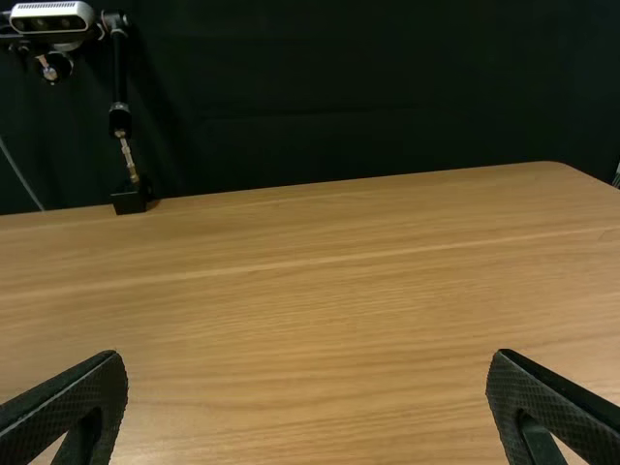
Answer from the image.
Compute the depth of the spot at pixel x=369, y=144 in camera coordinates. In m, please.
about 0.699 m
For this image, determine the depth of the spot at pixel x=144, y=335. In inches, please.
about 13.3 in
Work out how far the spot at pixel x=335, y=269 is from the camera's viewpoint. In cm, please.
about 40.5 cm
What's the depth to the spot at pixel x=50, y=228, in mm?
about 556 mm
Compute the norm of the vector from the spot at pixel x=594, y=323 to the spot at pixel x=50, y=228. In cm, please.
about 67.2 cm
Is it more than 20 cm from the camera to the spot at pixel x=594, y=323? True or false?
true
